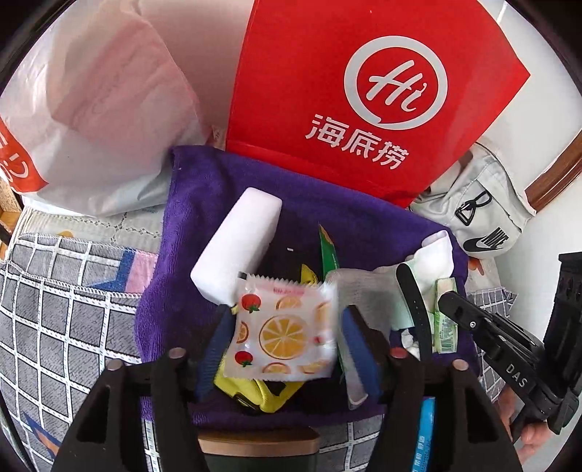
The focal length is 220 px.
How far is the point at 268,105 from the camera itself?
0.148 metres

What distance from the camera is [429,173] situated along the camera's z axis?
0.197 meters

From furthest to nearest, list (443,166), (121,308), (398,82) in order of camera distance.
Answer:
1. (443,166)
2. (121,308)
3. (398,82)

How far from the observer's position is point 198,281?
0.418ft

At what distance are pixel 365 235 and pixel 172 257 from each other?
19.4 cm

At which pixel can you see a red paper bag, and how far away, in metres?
[363, 90], 0.126 metres

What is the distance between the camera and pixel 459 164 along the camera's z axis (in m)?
0.212

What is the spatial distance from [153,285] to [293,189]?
0.148m

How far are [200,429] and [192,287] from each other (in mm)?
94

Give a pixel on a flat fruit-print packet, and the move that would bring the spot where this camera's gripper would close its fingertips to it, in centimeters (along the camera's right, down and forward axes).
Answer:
[284,327], offset (-0.2, 1.2, 0.4)

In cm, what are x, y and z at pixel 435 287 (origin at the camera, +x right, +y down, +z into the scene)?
(16.1, 3.8, 20.2)

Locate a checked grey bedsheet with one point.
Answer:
(65, 320)

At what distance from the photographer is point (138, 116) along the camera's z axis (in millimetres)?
100

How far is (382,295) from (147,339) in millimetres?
188

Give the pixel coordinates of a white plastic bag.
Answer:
[91,109]

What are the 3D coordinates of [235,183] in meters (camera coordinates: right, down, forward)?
(-0.047, -0.061, 0.190)

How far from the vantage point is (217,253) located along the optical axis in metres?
0.132

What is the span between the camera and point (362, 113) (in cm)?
14.5

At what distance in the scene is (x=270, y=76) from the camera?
124mm

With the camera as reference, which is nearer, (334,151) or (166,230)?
(166,230)

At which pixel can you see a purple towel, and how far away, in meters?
(203, 203), 0.164 meters

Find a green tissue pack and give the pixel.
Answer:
(445, 320)

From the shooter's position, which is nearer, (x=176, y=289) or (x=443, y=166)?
(x=176, y=289)
